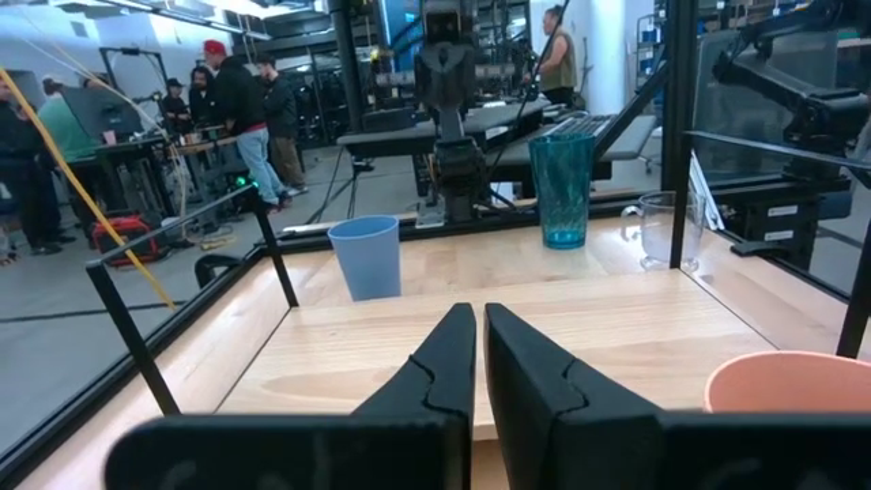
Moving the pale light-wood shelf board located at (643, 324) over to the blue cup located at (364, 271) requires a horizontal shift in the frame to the left.
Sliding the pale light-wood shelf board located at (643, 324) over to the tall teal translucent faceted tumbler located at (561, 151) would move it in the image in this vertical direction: up.
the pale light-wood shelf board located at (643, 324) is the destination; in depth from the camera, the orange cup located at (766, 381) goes farther
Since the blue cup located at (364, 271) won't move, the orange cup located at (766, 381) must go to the left in the image to meet it.
